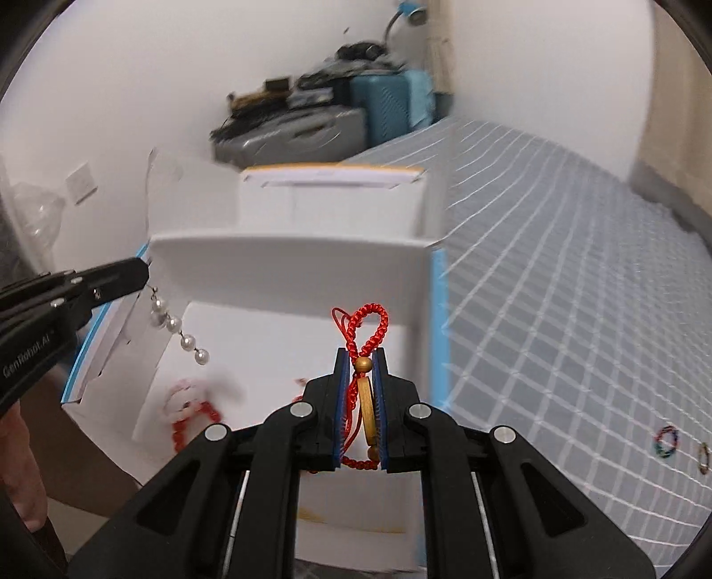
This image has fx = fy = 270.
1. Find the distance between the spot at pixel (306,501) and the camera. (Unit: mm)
187 mm
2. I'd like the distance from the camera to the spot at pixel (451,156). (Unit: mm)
728 mm
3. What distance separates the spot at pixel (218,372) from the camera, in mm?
276 mm
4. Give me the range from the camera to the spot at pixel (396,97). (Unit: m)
0.780 m
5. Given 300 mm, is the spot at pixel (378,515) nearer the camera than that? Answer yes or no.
yes
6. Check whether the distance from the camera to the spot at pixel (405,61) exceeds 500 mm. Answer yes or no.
yes
